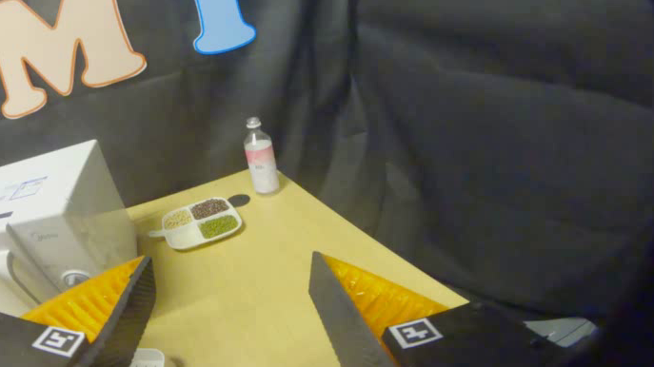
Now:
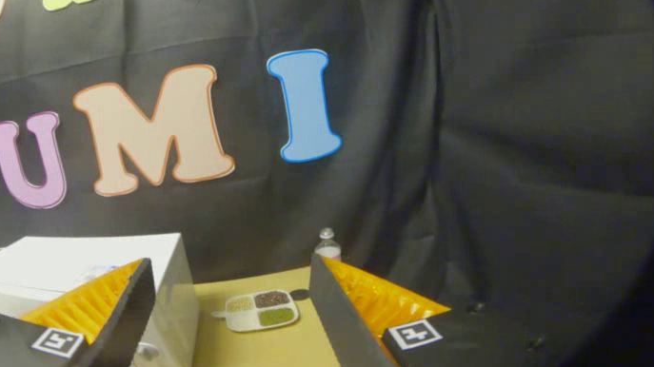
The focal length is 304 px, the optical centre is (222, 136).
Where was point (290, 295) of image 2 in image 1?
[229, 201]
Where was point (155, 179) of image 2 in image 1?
[64, 88]
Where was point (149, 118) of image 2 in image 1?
[52, 25]
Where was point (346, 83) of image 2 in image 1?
out of view
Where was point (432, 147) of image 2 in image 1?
[351, 43]
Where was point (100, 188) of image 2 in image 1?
[8, 111]
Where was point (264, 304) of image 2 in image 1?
[202, 215]
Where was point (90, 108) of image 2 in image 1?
out of view
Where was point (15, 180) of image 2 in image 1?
out of view
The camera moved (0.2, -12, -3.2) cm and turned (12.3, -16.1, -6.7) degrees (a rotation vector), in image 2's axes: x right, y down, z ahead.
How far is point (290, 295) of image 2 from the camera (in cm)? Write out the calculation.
Match in image 1: (229, 201)
Lens distortion: too large to triangulate
Estimated depth ~ 60.2 cm
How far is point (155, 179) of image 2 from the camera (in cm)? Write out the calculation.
Match in image 1: (64, 88)
Lens distortion: too large to triangulate
Estimated depth ~ 71.9 cm
